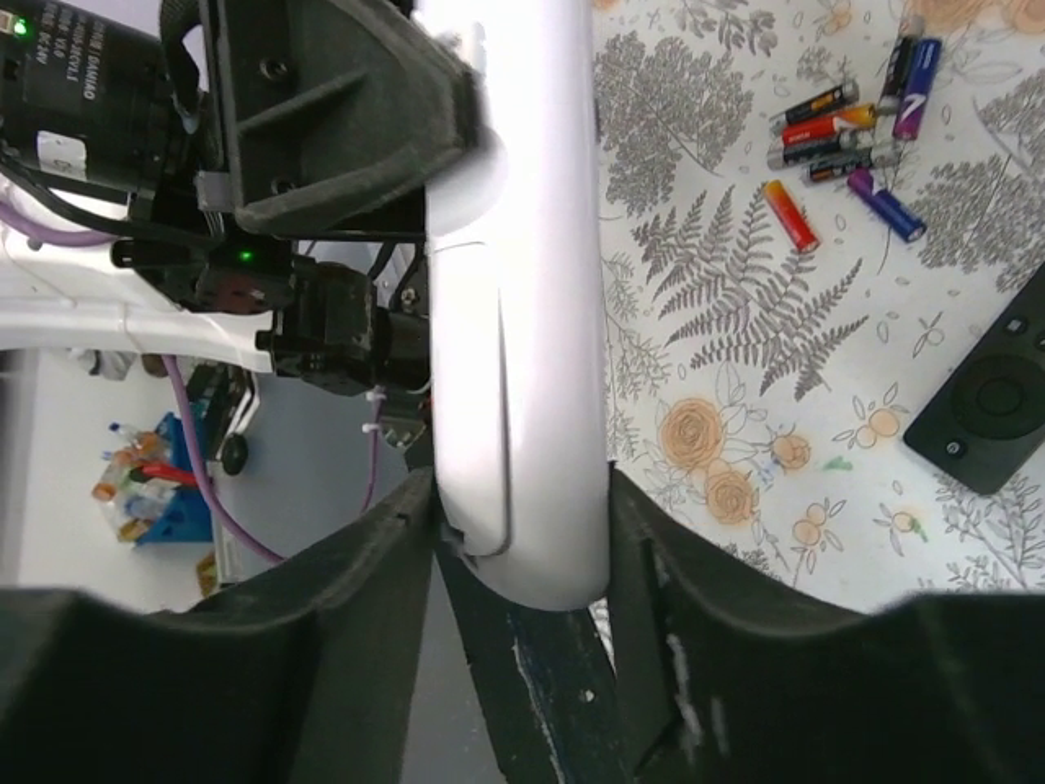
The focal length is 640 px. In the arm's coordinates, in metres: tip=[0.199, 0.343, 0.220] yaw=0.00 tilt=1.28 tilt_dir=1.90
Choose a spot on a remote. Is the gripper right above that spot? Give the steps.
Remote: pixel (982, 425)
Going straight down, the gripper lands at: (855, 524)
Gap right in the image ~ 0.056 m
Gap up in the image ~ 0.033 m
Image right, in the arm's axes = (cos(yaw), sin(yaw)) = (cos(0.00), sin(0.00)) = (1.000, 0.000)
Image up, in the arm's axes = (-sin(yaw), cos(yaw)) = (0.000, 1.000)
Move = gap right * image right + gap up * image up = 0.056 * (1.000, 0.000) + 0.033 * (0.000, 1.000) = (0.056, 0.033) m
Target = tip + move = (0.199, 0.343) + (0.056, 0.033) = (0.255, 0.376) m
Distance to move = sqrt(0.056**2 + 0.033**2) = 0.065 m
Lined up (within 0.02 m)? 0.065 >= 0.02, so no
